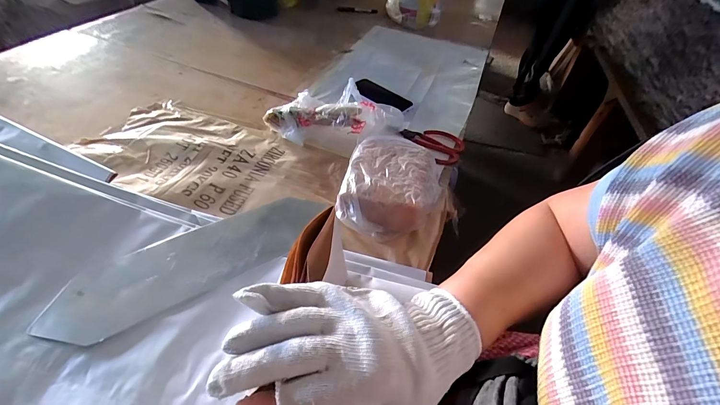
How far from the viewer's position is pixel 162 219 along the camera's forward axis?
444mm

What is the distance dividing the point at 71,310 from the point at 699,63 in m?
1.482

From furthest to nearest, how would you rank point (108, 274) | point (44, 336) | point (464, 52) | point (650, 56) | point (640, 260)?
point (650, 56)
point (464, 52)
point (108, 274)
point (44, 336)
point (640, 260)

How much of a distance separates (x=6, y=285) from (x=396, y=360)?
1.394 feet

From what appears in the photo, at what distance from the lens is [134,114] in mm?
632

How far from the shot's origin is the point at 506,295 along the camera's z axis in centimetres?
27.7

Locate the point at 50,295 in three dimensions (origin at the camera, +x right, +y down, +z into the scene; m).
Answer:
(-0.332, 0.100, 0.352)

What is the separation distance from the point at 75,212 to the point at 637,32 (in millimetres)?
1764

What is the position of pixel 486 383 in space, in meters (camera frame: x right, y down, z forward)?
(0.125, 0.179, 0.325)

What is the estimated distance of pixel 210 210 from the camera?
48.4cm

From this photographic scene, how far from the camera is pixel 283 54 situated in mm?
898

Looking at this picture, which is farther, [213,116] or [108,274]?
[213,116]

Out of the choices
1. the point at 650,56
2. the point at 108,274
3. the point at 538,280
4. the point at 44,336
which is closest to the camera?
the point at 538,280

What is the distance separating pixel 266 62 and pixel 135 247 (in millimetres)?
580

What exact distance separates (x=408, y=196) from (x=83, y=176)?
461 millimetres

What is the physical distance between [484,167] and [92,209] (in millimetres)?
1671

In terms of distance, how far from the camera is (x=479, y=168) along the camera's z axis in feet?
5.691

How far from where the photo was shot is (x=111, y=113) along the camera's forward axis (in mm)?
637

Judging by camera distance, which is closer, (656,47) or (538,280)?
(538,280)

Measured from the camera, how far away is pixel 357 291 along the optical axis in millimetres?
257

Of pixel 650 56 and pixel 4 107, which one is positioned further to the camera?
pixel 650 56

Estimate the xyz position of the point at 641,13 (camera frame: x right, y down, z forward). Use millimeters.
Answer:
(1112, -747, 1295)

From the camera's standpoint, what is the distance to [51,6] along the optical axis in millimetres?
1875
